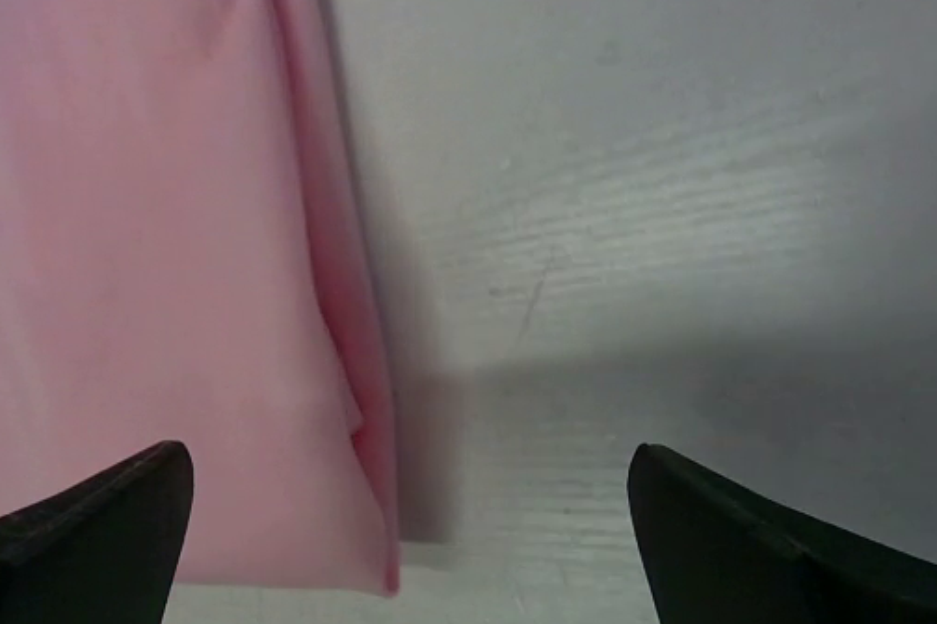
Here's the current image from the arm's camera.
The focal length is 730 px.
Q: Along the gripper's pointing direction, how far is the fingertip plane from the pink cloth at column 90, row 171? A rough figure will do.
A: 6 in
